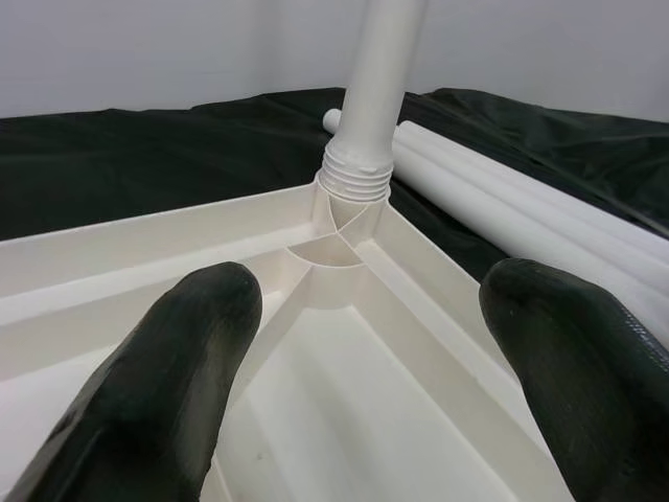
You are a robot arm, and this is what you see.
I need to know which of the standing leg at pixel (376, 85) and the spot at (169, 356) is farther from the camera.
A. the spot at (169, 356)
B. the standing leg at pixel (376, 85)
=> B
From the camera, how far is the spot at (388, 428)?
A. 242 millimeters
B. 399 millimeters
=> A
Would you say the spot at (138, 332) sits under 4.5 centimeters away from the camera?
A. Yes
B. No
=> B
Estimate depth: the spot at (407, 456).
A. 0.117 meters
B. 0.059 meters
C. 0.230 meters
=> C
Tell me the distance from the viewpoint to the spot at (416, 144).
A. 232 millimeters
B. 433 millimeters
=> B
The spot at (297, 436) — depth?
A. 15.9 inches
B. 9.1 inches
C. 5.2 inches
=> B
